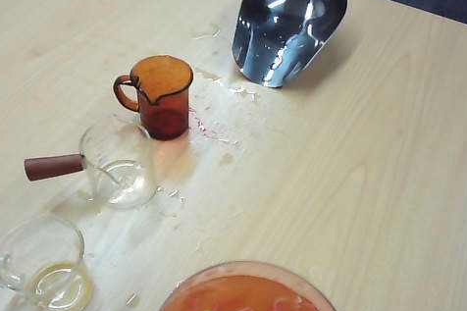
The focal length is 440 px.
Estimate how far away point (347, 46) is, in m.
0.561
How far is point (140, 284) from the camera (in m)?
0.366
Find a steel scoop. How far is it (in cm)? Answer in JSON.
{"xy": [291, 15], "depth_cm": 55.7}
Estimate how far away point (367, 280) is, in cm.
37.8
